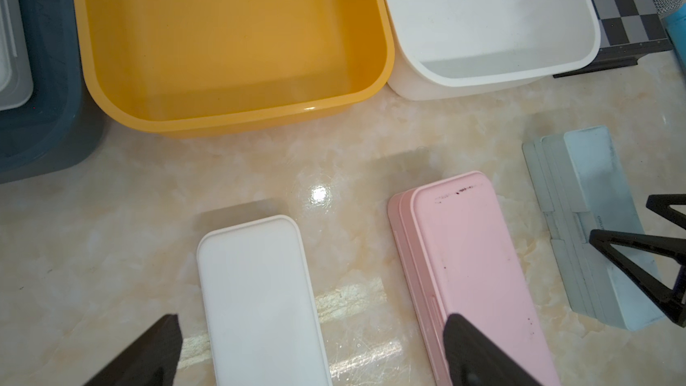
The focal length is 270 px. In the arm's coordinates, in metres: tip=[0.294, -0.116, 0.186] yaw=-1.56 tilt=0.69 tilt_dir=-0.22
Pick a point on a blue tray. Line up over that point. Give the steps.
Blue tray: at (68, 125)
Where the gripper would land: (282, 275)
Error right in the picture: about -0.152 m
Error up in the picture: about 0.101 m
Picture right, in the arm's axes = (cos(yaw), sin(yaw)) = (cos(-1.56), sin(-1.56)) = (0.011, -1.000)
Picture up, in the arm's axes = (-sin(yaw), cos(yaw)) = (1.000, 0.011)
Move = error right * picture right + error up * picture up = -0.152 * (0.011, -1.000) + 0.101 * (1.000, 0.011) = (0.099, 0.153) m
Goal = tip + move = (0.294, -0.116) + (0.099, 0.153) = (0.393, 0.037) m
Distance to move = sqrt(0.099^2 + 0.153^2) = 0.182 m
Lined up before the move (within 0.02 m)? 0.182 >= 0.02, so no
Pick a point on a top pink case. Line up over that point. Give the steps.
Top pink case: at (457, 252)
Where the gripper would land: (282, 275)
Error right in the picture: about 0.147 m
Error up in the picture: about 0.017 m
Picture right, in the arm's axes = (cos(yaw), sin(yaw)) = (cos(-1.56), sin(-1.56)) = (0.011, -1.000)
Picture up, in the arm's axes = (-sin(yaw), cos(yaw)) = (1.000, 0.011)
Move = error right * picture right + error up * picture up = 0.147 * (0.011, -1.000) + 0.017 * (1.000, 0.011) = (0.019, -0.147) m
Goal = tip + move = (0.294, -0.116) + (0.019, -0.147) = (0.313, -0.263) m
Distance to move = sqrt(0.019^2 + (-0.147)^2) = 0.148 m
Lined up before the move (within 0.02 m)? 0.148 >= 0.02, so no
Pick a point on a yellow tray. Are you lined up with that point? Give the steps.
Yellow tray: at (234, 34)
Where the gripper would land: (282, 275)
Error right in the picture: about -0.056 m
Error up in the picture: about 0.228 m
Picture right, in the arm's axes = (cos(yaw), sin(yaw)) = (cos(-1.56), sin(-1.56)) = (0.011, -1.000)
Picture up, in the arm's axes = (-sin(yaw), cos(yaw)) = (1.000, 0.011)
Move = error right * picture right + error up * picture up = -0.056 * (0.011, -1.000) + 0.228 * (1.000, 0.011) = (0.227, 0.059) m
Goal = tip + move = (0.294, -0.116) + (0.227, 0.059) = (0.521, -0.057) m
Distance to move = sqrt(0.227^2 + 0.059^2) = 0.235 m
Lined up (within 0.02 m)? 0.235 >= 0.02, so no
